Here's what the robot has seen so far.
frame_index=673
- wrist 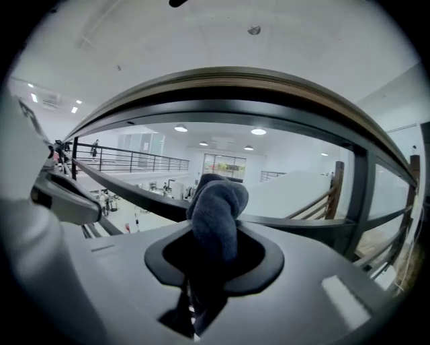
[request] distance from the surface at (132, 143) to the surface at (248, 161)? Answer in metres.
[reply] Just about 8.66 meters.
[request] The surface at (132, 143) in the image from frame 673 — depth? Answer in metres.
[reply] 5.78 meters, roughly.
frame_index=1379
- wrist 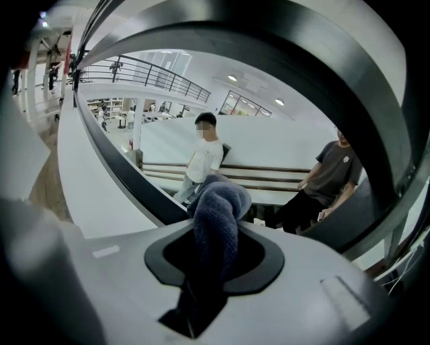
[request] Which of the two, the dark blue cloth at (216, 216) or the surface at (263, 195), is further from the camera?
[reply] The surface at (263, 195) is deeper.
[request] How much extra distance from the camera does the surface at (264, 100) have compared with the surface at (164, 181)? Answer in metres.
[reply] 3.12 meters, approximately.
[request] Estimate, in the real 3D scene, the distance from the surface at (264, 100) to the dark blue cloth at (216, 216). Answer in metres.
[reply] 7.86 meters
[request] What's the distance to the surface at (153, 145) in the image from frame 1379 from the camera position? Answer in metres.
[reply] It's roughly 2.16 meters from the lens.
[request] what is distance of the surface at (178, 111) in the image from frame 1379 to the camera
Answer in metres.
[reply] The surface at (178, 111) in the image from frame 1379 sits about 8.11 meters away.
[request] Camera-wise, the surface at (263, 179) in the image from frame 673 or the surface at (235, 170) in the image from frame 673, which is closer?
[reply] Pretty sure it's the surface at (263, 179) in the image from frame 673.
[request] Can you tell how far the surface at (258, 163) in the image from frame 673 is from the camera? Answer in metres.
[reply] Estimated at 7.52 meters.
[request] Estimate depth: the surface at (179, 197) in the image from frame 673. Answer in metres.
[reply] Roughly 8.42 meters.
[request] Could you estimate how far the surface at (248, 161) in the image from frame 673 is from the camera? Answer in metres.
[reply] 7.70 meters from the camera.
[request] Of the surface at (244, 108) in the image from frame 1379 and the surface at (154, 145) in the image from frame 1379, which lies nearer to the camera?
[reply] The surface at (154, 145) in the image from frame 1379.
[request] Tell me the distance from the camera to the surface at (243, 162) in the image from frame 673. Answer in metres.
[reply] Depth: 7.84 meters.
